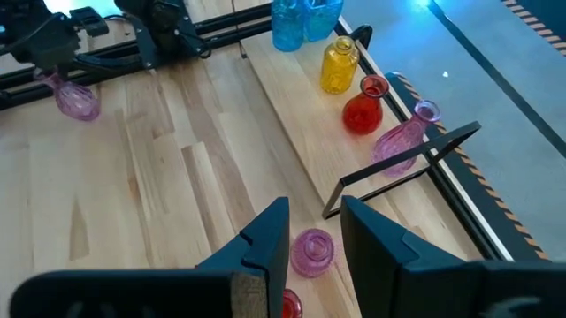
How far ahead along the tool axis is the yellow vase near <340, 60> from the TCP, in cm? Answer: About 41.6 centimeters.
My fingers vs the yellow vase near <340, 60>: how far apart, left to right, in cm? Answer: About 7.5 centimeters right.
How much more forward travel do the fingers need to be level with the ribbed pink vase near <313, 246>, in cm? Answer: Around 20.5 centimeters forward.
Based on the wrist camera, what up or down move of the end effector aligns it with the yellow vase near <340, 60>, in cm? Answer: About 4.1 centimeters up.
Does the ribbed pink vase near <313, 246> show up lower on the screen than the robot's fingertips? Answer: Yes.
